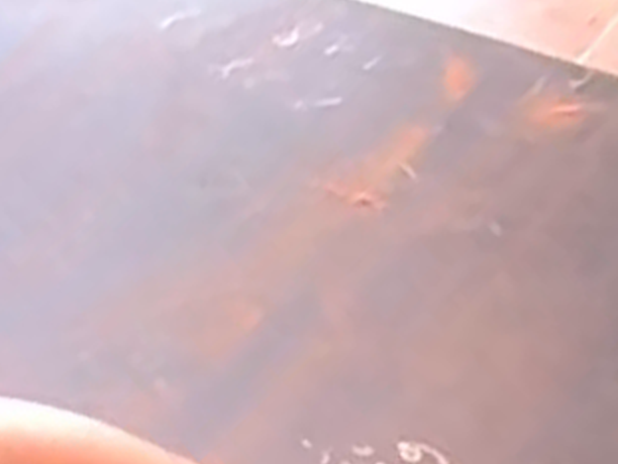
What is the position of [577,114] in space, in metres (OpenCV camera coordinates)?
(0.097, -0.043, 0.552)

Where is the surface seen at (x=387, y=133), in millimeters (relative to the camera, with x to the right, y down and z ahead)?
(28, -36, 546)

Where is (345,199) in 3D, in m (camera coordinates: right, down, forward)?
(0.013, -0.011, 0.518)

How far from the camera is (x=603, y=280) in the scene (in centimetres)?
48.8

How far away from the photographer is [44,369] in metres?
0.449

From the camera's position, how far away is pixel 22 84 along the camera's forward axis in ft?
1.867

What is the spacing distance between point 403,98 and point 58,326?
17.1cm

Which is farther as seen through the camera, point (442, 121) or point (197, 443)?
point (442, 121)

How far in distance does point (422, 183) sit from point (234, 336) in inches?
4.01

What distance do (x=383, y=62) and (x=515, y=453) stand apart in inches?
7.82

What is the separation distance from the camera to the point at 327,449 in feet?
1.407

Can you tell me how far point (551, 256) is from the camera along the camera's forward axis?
494 millimetres

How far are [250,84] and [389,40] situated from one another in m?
0.059

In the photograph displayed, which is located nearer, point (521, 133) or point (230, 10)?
point (521, 133)

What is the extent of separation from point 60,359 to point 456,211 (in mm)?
147

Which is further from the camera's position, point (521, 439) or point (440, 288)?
point (440, 288)

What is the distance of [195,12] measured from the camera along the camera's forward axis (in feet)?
2.014

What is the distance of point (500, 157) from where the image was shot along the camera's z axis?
53.4 cm

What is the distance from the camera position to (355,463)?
0.426 meters

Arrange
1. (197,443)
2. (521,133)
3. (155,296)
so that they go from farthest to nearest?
1. (521,133)
2. (155,296)
3. (197,443)

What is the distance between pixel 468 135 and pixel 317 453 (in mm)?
163

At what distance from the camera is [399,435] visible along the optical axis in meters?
0.433

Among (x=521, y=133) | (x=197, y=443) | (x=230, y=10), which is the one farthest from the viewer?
(x=230, y=10)
